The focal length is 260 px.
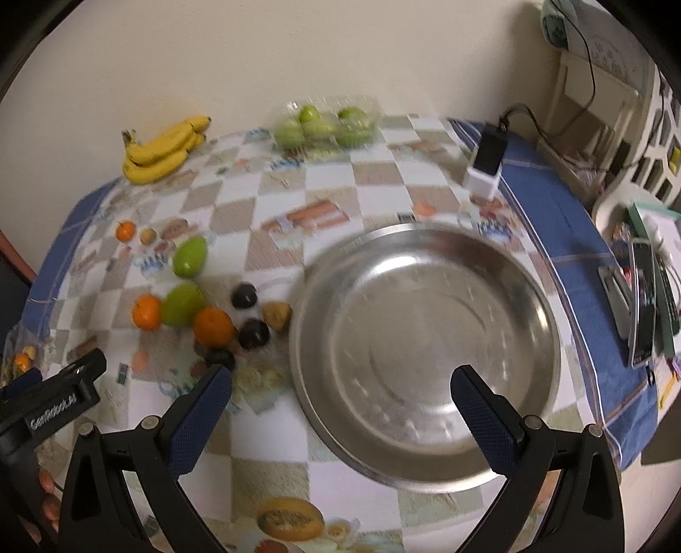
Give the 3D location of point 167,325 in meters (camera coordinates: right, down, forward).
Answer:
(-0.188, 0.036, 0.239)

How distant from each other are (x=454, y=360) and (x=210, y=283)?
0.848 ft

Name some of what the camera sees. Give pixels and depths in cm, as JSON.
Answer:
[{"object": "empty steel bowl", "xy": [426, 349], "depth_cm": 21.3}, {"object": "white-and-black charger", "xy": [487, 164], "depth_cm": 27.7}, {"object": "small brown fruit", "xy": [277, 315], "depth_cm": 21.6}]

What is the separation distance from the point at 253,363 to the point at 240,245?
143 millimetres

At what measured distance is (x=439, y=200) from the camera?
0.997 feet

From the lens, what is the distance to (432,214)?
0.951ft

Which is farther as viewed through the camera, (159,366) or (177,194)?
(177,194)

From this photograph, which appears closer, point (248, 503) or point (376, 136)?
point (248, 503)

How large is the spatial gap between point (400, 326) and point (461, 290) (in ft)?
0.24

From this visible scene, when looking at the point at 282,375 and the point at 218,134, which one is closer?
the point at 282,375

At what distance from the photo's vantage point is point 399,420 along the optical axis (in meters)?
0.18

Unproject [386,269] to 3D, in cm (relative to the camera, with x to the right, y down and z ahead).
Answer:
(4.6, -2.3, 25.1)

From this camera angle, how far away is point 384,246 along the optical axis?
245 millimetres

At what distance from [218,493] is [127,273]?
1.021 feet

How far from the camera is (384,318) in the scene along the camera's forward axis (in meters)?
0.23

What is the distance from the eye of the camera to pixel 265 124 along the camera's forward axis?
1.494 feet

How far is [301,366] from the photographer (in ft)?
0.60

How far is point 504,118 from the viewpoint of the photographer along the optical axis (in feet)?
0.73
